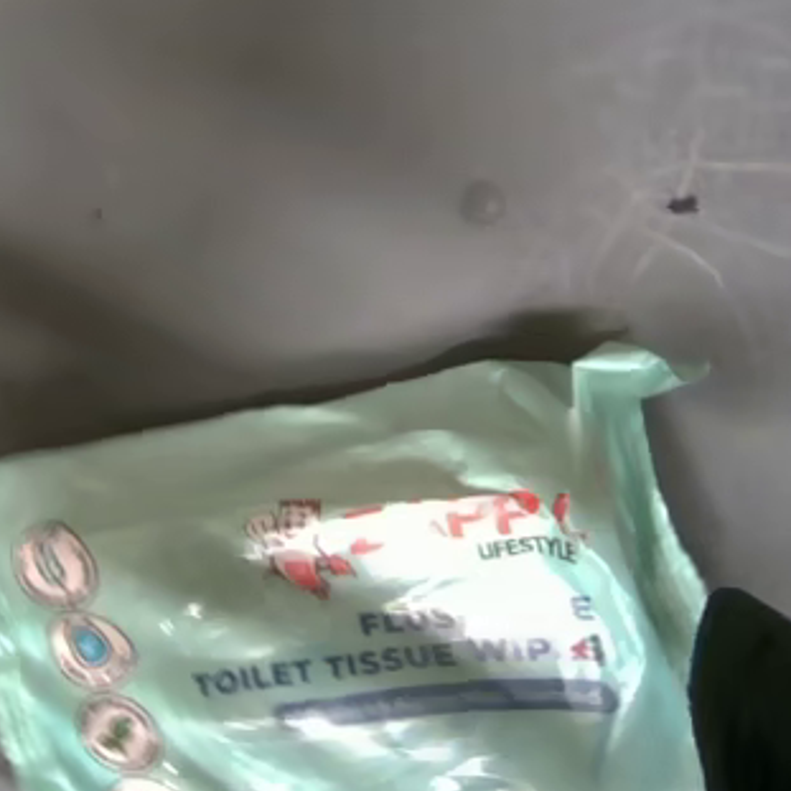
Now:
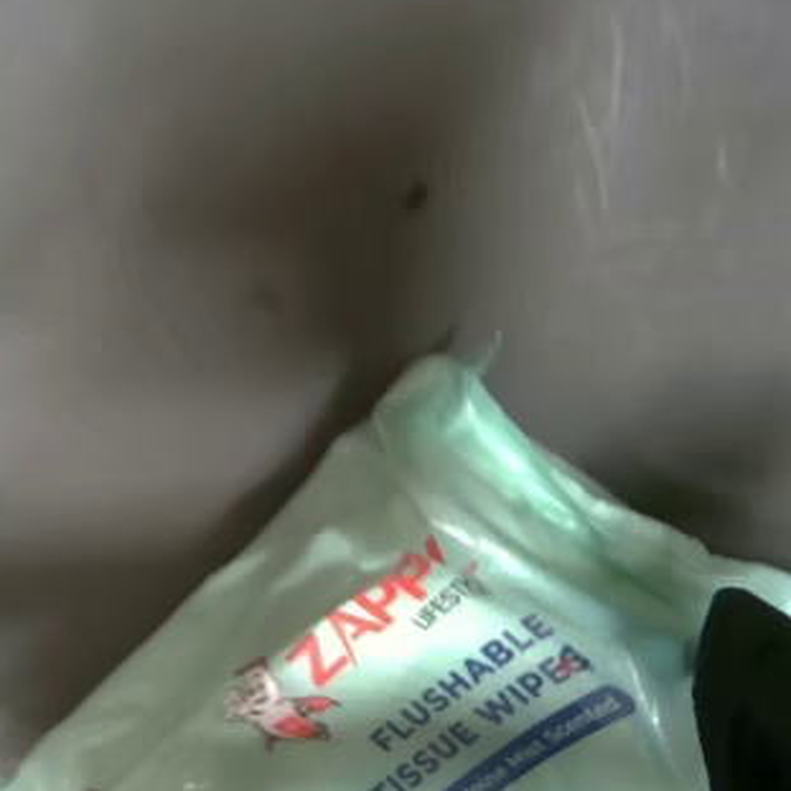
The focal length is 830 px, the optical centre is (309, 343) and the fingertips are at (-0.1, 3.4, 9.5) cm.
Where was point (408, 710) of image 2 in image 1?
[410, 613]
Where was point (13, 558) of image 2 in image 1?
[78, 277]
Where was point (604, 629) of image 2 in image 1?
[638, 639]
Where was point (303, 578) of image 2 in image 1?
[389, 457]
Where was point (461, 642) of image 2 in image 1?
[504, 585]
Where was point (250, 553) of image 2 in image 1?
[337, 408]
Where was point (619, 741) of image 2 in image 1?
[572, 725]
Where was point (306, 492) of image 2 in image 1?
[418, 387]
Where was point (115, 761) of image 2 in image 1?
[100, 512]
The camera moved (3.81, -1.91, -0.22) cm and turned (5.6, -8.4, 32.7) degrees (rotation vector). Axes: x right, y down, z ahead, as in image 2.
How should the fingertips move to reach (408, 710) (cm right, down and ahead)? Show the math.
Match in image 1: (410, 613)
Lens distortion: small
Corrected for the turn = (410, 613) rotated by (-5.6, 8.4, -32.7) degrees = (701, 573)
Shift in x = 701 - 408 = 293 px
Pixels from centre = 701 - 309 = 392 px
Depth = (focal length * move right - pixels from centre * move ahead) / shift = (830 * 3.81 - 392 * (-0.22)) / 293 = (3162.3 - (-86.24)) / 293 = 3248.54 / 293 = 11.1 cm
Right of the camera = (x - centre x) * depth / focal length = (408 - 309) * 11.1 / 830 = 1.3 cm
Down from the camera = (y - centre y) * depth / focal length = (710 - 343) * 11.1 / 830 = 4.9 cm
From the fingertips = (right, down, depth) - fingertips = (1.3, 4.9, 11.1) - (-0.1, 3.4, 9.5) = (1.4, 1.5, 1.6) cm
If I closed now, would that point be between the fingertips? no
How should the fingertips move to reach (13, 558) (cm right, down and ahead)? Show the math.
Match in image 1: (78, 277)
Lens distortion: small
Corrected for the turn = (78, 277) rotated by (-5.6, 8.4, -32.7) degrees = (221, 453)
Shift in x = 221 - 13 = 208 px
Pixels from centre = 221 - 309 = -88 px
Depth = (focal length * move right - pixels from centre * move ahead) / shift = (830 * 3.81 - (-88) * (-0.22)) / 208 = (3162.3 - 19.36) / 208 = 3142.94 / 208 = 15.1 cm
Right of the camera = (x - centre x) * depth / focal length = (13 - 309) * 15.1 / 830 = -5.4 cm
Down from the camera = (y - centre y) * depth / focal length = (558 - 343) * 15.1 / 830 = 3.9 cm
From the fingertips = (right, down, depth) - fingertips = (-5.4, 3.9, 15.1) - (-0.1, 3.4, 9.5) = (-5.3, 0.5, 5.6) cm
If I closed now, would that point be between the fingertips? no
